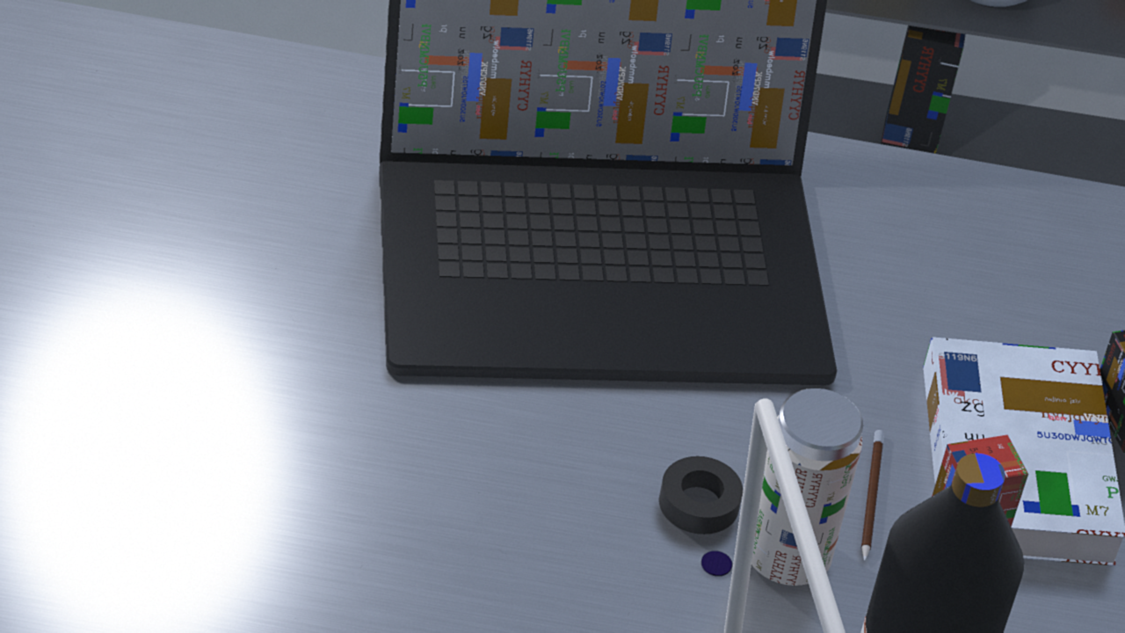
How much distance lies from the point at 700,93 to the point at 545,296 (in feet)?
0.74

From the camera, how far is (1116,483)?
218.3cm

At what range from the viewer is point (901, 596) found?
72.32 inches

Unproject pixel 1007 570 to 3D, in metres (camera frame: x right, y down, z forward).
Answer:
(0.278, 0.159, 1.825)

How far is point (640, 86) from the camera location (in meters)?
2.37

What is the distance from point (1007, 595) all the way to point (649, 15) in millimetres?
686

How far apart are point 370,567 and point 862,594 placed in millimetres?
358

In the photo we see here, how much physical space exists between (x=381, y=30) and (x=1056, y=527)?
182.8cm

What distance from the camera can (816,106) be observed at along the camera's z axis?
3765 millimetres

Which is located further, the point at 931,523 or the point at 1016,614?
the point at 1016,614

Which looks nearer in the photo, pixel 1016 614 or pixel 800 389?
pixel 1016 614

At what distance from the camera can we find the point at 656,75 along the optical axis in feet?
7.75

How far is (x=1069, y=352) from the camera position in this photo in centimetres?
227.6

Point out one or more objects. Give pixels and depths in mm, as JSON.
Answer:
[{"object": "book", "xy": [1042, 432], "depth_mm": 2213}]

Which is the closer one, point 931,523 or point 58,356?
point 931,523

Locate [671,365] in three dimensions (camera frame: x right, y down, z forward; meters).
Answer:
(0.084, 0.038, 2.251)

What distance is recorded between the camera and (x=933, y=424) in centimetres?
223.3

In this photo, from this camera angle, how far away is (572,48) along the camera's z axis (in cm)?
234.2
